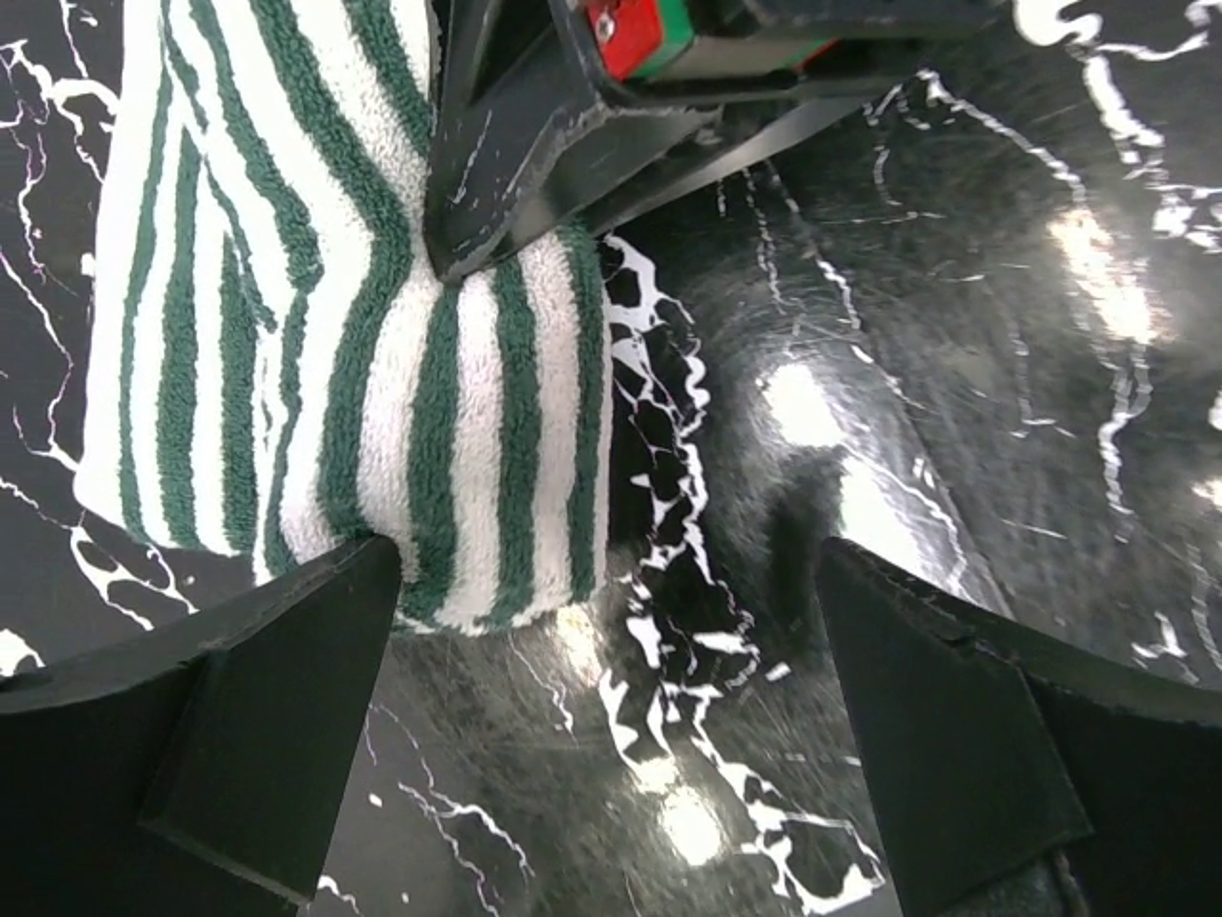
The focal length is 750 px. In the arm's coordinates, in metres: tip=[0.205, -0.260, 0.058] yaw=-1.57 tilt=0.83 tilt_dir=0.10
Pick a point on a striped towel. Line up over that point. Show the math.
Striped towel: pixel (298, 396)
Where the gripper would land: (627, 531)
Offset right in the picture ≈ -0.055 m
Offset up in the picture ≈ 0.032 m
Picture right, in the arm's axes = (cos(yaw), sin(yaw)) = (cos(-1.57), sin(-1.57)) = (0.001, -1.000)
Picture up, in the arm's axes = (-sin(yaw), cos(yaw)) = (1.000, 0.001)
Move = offset right × picture right + offset up × picture up = -0.055 × (0.001, -1.000) + 0.032 × (1.000, 0.001) = (0.032, 0.055) m
Target = tip + move = (0.205, -0.260) + (0.032, 0.055) = (0.237, -0.205) m
Distance to move = √(0.032² + 0.055²) = 0.064 m
Lined up before the move (within 0.02 m)? 0.064 ≥ 0.02, so no
